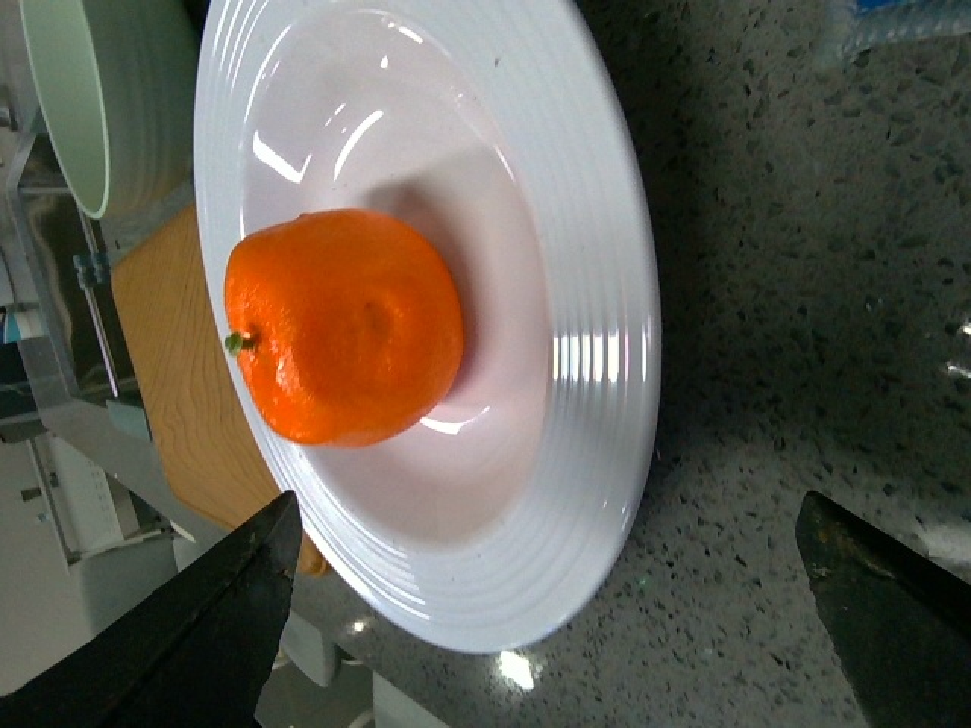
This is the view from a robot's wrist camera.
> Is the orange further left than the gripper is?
Yes.
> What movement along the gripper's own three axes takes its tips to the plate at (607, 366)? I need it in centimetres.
right by 1.5; up by 1.2; forward by 2.6
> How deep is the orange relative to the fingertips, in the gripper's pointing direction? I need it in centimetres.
6.6
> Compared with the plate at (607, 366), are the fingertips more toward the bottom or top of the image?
Bottom.
